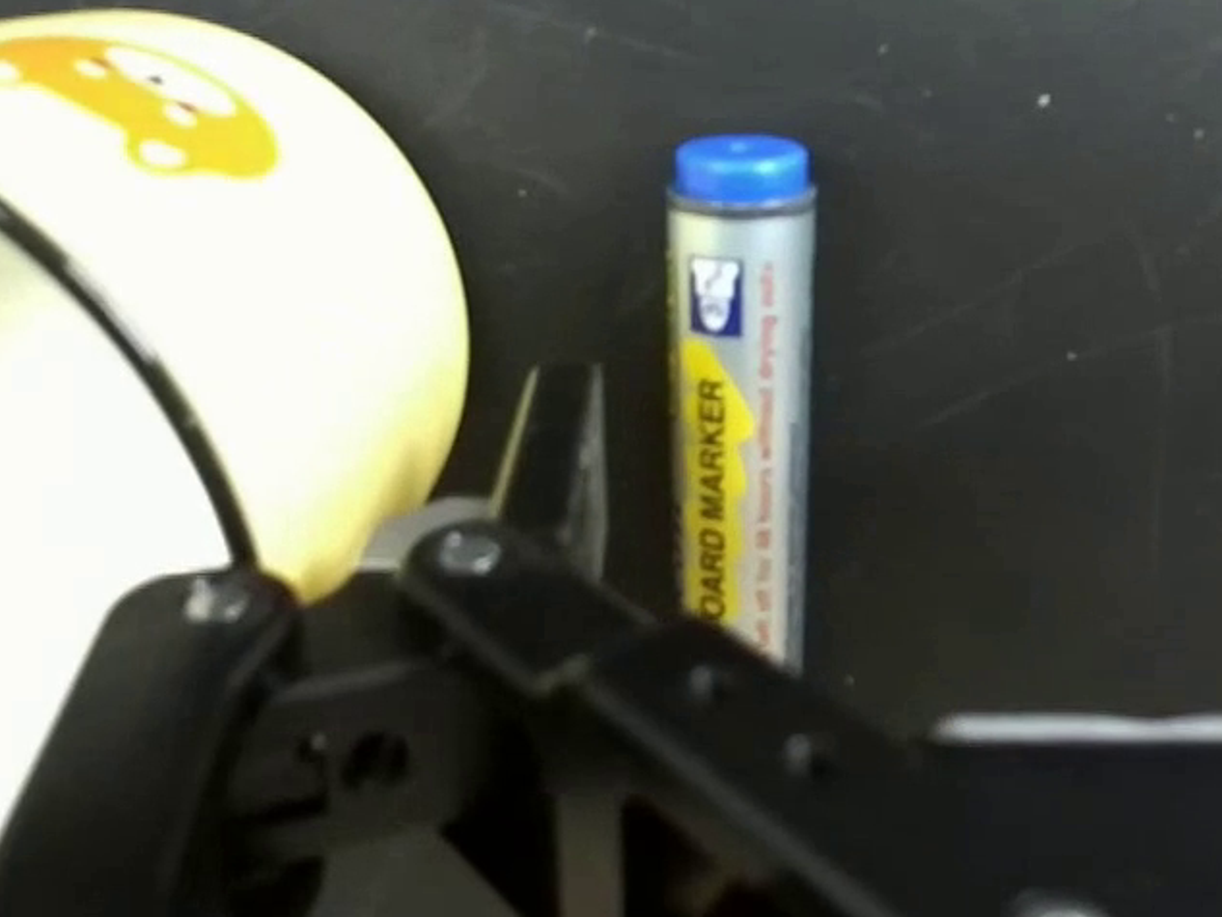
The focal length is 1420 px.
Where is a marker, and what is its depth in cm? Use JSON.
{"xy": [744, 387], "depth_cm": 17.9}
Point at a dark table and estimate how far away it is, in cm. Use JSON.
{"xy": [1130, 2], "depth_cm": 18.0}
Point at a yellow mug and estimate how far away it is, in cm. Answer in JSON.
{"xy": [334, 255], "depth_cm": 16.4}
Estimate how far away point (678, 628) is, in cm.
9.8
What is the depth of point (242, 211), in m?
0.150
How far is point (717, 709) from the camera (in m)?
0.089
